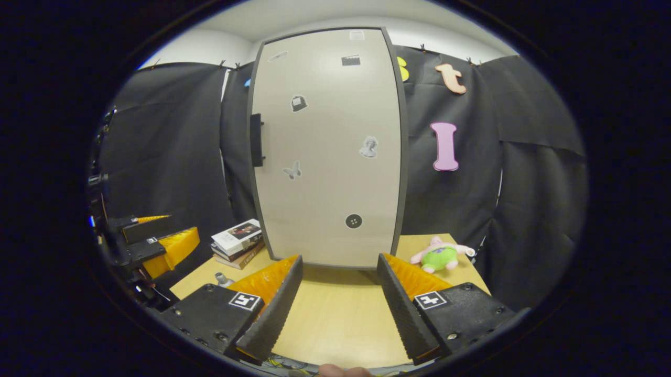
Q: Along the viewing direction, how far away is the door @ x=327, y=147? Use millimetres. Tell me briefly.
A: In this image, the depth of the door @ x=327, y=147 is roughly 312 mm.
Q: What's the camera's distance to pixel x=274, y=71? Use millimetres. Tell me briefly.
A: Pixel x=274, y=71 sits 267 mm from the camera.
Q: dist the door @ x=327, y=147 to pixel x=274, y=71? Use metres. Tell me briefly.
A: The Euclidean distance from the door @ x=327, y=147 to pixel x=274, y=71 measures 0.254 m.
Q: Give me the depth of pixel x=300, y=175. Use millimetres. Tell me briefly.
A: From where the picture was taken, pixel x=300, y=175 is about 334 mm away.
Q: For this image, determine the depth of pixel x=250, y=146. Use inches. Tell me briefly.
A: The range from the camera to pixel x=250, y=146 is 12.5 in.
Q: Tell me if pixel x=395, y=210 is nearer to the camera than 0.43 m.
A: Yes
